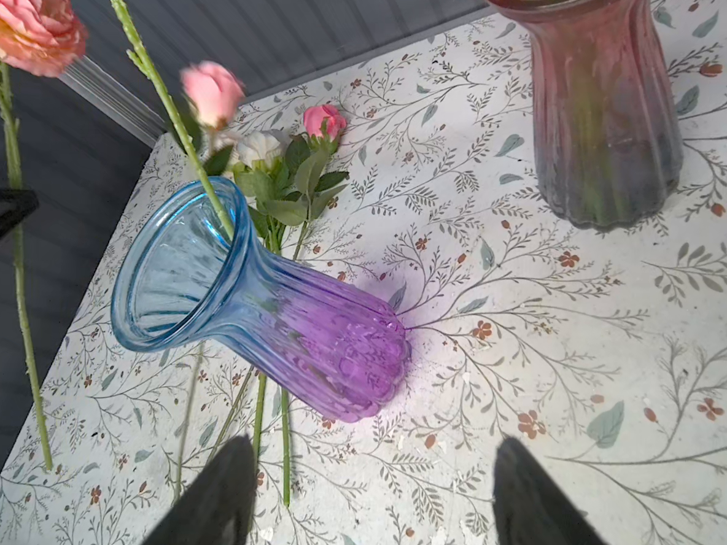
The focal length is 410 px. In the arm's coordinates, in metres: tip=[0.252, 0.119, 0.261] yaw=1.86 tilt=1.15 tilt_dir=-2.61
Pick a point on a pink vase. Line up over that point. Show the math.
Pink vase: at (605, 120)
Where the gripper would land: (549, 512)
Offset right in the picture ≈ 0.099 m
Offset up in the picture ≈ 0.180 m
Picture right, in the arm's axes = (cos(yaw), sin(yaw)) = (cos(1.86), sin(1.86)) = (-0.285, 0.958)
Picture up, in the arm's axes = (-sin(yaw), cos(yaw)) = (-0.958, -0.285)
Move = offset right * picture right + offset up * picture up = 0.099 * (-0.285, 0.958) + 0.180 * (-0.958, -0.285) = (-0.201, 0.044) m
Target = tip + move = (0.252, 0.119) + (-0.201, 0.044) = (0.051, 0.163) m
Distance to move = sqrt((-0.201)^2 + 0.044^2) = 0.206 m
Lined up already (within 0.02 m)? 0.206 >= 0.02, so no
